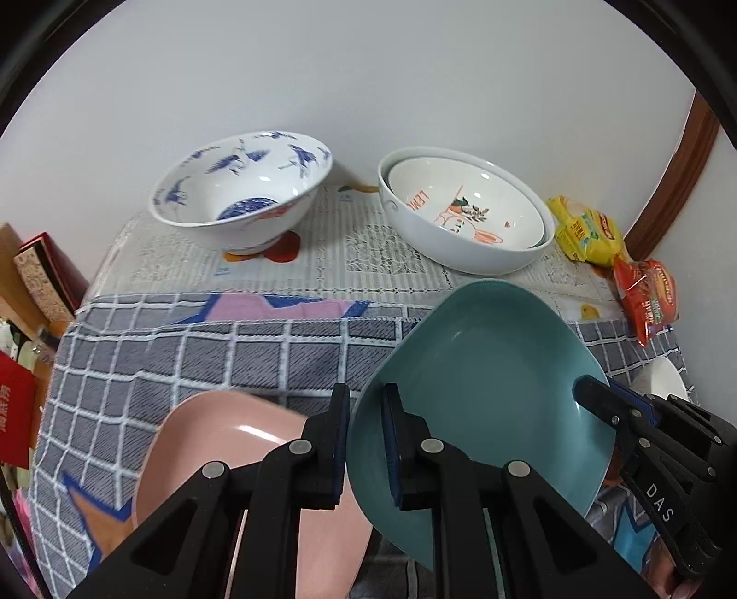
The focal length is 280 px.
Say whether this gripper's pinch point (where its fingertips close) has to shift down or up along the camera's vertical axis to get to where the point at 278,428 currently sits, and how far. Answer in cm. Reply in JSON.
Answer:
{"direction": "down", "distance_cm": 3.1}

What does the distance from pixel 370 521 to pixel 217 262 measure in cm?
26.4

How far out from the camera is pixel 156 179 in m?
0.29

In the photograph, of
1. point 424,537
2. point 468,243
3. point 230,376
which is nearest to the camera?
point 424,537

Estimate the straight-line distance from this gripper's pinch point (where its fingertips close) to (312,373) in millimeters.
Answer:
74

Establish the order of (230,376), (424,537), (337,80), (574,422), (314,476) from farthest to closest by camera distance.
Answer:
1. (337,80)
2. (230,376)
3. (574,422)
4. (424,537)
5. (314,476)

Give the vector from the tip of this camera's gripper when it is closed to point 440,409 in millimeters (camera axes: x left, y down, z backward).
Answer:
(-41, 13, -13)

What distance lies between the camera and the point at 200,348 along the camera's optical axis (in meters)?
0.19

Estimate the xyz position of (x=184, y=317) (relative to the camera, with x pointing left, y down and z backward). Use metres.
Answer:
(0.154, -0.003, -0.210)

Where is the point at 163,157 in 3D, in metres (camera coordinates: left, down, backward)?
(0.271, -0.220, -0.264)

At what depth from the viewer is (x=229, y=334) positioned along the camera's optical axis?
200 millimetres

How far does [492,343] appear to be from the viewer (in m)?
0.16

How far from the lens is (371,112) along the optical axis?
27.1 centimetres

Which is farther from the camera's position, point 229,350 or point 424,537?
point 229,350

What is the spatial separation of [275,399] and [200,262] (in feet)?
0.57

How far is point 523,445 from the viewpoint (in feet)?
0.46

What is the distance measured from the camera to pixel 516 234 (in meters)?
0.29

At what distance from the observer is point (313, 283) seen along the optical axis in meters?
0.25

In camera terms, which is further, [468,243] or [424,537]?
[468,243]

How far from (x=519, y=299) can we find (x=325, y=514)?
0.552 ft

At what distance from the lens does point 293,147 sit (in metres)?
0.27

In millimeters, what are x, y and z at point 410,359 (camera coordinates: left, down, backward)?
(-23, 20, -141)

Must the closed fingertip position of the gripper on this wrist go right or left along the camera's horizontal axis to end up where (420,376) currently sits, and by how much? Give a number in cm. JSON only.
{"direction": "right", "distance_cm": 3.0}

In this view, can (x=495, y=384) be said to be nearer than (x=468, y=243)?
Yes

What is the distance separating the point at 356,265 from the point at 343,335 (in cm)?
8.8

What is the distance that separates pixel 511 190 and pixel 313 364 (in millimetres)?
307

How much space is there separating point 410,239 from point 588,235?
26.6 cm
